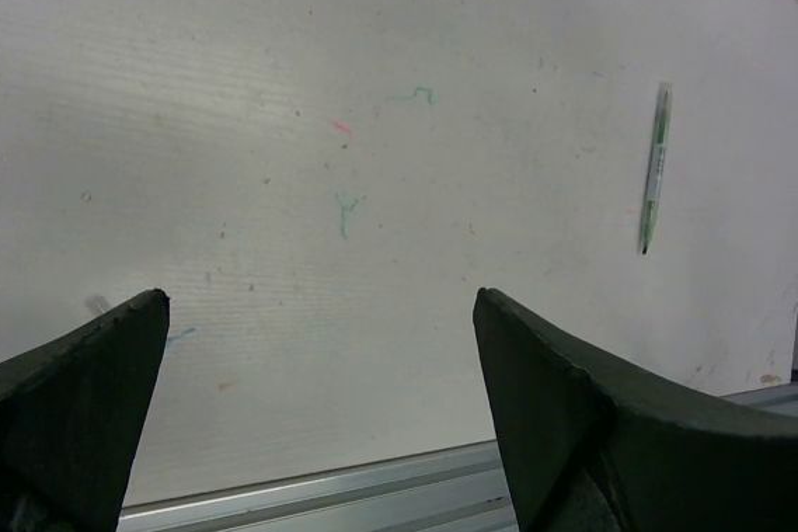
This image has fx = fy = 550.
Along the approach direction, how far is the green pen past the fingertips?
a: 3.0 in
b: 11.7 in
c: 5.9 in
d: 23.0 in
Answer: b
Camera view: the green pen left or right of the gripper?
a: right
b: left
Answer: a
